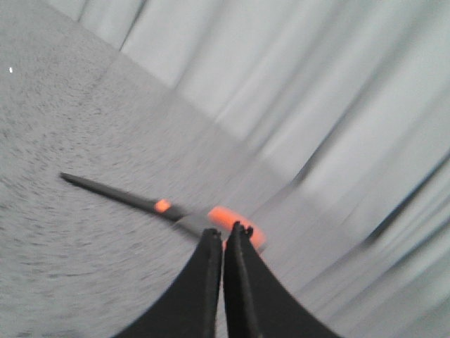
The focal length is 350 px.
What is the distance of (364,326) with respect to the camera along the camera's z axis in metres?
0.419

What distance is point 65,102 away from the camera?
0.320 m

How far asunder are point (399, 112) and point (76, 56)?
53.8 cm

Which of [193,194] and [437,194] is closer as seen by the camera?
[193,194]

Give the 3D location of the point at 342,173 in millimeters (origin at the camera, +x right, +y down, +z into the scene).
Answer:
(228, 36, 680)

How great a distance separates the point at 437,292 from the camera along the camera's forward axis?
833mm

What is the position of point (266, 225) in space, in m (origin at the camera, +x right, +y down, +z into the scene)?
(0.051, 0.086, 0.424)

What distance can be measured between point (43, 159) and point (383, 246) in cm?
74.1

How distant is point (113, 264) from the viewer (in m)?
0.209

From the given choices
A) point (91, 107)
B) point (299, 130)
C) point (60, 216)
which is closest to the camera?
point (60, 216)

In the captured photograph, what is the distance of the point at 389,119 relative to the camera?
0.637 m

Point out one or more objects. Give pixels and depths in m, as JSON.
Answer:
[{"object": "scissors", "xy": [163, 207], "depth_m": 0.282}]

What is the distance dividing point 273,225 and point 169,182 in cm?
16.7

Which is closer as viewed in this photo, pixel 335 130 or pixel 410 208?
pixel 335 130

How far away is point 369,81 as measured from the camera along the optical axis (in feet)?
2.071

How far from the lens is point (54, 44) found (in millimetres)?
410

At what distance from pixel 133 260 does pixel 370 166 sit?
56.2 centimetres

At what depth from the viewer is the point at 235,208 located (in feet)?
1.301
